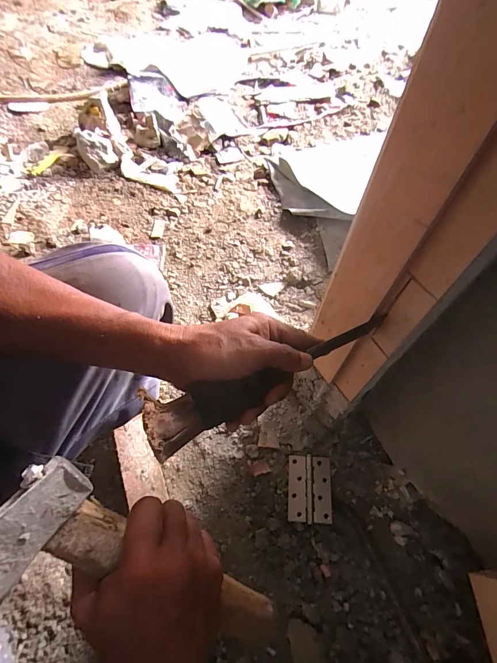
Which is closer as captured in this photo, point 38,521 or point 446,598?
point 38,521

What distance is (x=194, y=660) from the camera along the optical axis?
217mm

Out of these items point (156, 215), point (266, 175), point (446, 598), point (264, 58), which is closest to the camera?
point (446, 598)

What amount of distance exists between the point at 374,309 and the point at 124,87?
1.489 metres

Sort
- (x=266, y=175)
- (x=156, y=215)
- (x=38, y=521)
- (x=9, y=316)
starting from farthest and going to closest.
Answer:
1. (x=266, y=175)
2. (x=156, y=215)
3. (x=9, y=316)
4. (x=38, y=521)

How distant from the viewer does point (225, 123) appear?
117.9 centimetres

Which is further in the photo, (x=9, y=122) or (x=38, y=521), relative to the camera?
(x=9, y=122)

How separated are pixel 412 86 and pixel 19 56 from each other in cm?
176.9

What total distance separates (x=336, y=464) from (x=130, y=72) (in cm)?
161.3

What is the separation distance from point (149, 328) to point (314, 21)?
1966mm

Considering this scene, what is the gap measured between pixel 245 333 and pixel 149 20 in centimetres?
203.9

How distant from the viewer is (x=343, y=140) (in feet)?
3.895

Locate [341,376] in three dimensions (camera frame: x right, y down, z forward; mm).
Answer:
(129, 62, 463)

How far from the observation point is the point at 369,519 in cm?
54.4

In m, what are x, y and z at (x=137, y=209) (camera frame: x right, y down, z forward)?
(-0.330, -0.362, 0.994)

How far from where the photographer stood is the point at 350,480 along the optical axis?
57.2 cm

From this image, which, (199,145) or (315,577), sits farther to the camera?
(199,145)

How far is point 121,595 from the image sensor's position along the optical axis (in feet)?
0.691

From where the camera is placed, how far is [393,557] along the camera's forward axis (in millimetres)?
520

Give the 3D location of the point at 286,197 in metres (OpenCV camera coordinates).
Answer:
(0.115, -0.402, 1.008)

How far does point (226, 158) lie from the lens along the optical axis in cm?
114.3

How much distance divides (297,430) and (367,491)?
0.149 m

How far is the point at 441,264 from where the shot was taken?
0.838 feet
